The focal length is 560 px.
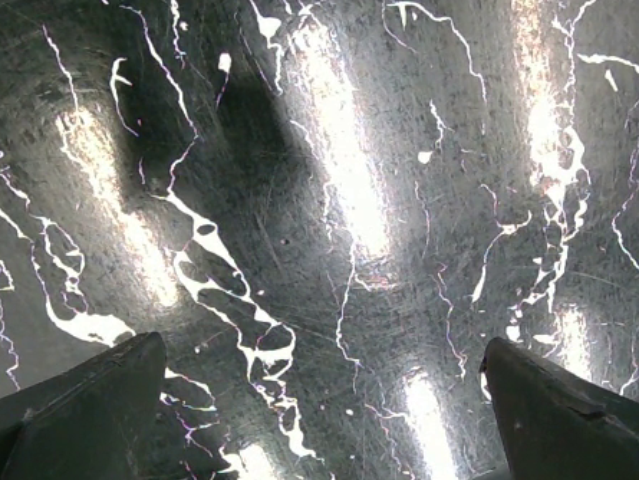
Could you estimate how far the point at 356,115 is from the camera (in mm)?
229

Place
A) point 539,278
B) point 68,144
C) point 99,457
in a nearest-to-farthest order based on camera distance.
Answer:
1. point 99,457
2. point 68,144
3. point 539,278

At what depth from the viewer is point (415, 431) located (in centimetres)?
29.6

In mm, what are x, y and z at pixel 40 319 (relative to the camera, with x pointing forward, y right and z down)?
(232, -115, 33)

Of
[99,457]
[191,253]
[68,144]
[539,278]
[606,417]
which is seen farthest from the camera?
[539,278]

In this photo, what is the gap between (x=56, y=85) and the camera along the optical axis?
20.4 cm

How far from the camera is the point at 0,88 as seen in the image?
200mm

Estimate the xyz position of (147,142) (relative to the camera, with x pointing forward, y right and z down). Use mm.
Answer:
(216, -65, -37)

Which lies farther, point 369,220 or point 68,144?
point 369,220

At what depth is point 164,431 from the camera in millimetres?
263

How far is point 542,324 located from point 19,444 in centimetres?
26.2

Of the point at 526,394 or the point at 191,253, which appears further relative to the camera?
the point at 191,253

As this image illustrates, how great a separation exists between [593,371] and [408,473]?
0.392 ft

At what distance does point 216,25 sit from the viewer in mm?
207

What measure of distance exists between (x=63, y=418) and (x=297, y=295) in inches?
6.40

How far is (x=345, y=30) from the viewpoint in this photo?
0.217m

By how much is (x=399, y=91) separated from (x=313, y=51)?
0.039 metres

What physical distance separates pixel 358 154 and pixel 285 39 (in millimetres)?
53

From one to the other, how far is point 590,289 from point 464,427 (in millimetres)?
101

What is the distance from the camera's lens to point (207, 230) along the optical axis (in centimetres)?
23.3

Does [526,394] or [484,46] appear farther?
[484,46]

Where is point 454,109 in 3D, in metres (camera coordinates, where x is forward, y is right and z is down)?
(0.237, 0.057, -0.054)

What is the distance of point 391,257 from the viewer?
256 millimetres
